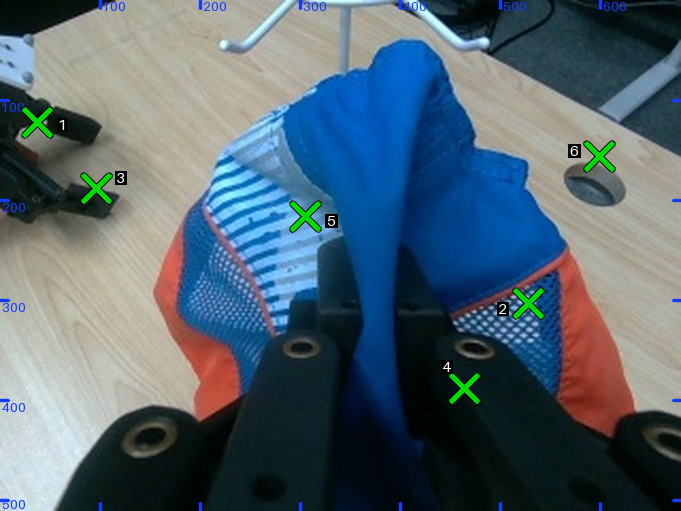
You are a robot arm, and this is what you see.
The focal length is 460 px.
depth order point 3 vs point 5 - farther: point 3
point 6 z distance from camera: 426 mm
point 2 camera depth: 118 mm
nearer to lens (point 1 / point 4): point 4
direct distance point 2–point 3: 379 mm
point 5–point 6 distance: 389 mm
